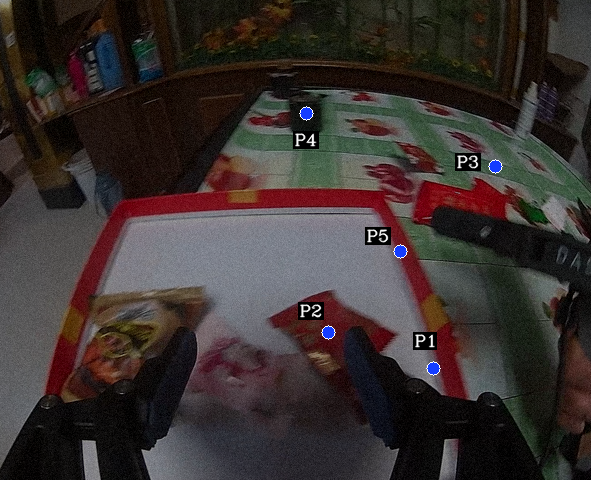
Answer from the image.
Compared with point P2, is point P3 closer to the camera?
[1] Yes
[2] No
2
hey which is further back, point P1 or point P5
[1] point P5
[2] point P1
1
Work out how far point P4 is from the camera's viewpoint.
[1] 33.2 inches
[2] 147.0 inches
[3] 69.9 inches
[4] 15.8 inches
4
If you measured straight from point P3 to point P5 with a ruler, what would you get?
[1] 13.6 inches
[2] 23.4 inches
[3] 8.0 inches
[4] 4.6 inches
1
